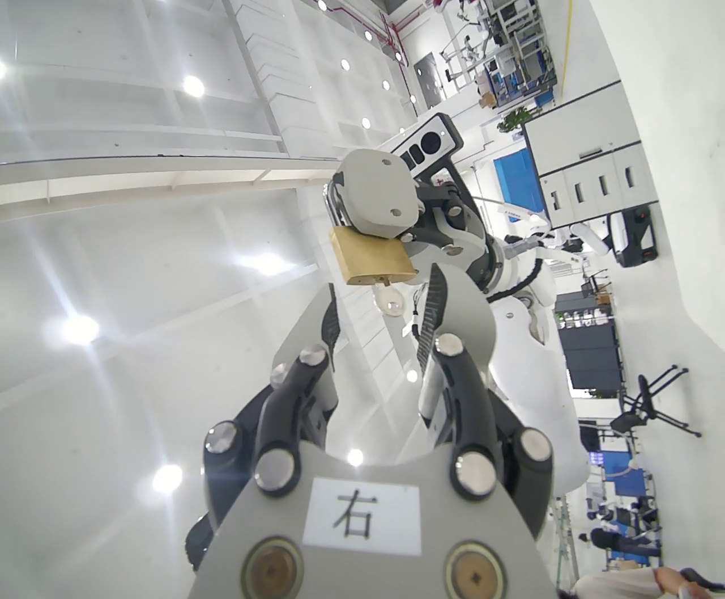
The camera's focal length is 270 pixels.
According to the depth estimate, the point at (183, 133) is 3.9 m from the camera.
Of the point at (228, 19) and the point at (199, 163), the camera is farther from the point at (228, 19).
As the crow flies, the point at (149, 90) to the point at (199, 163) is 1.6 m.
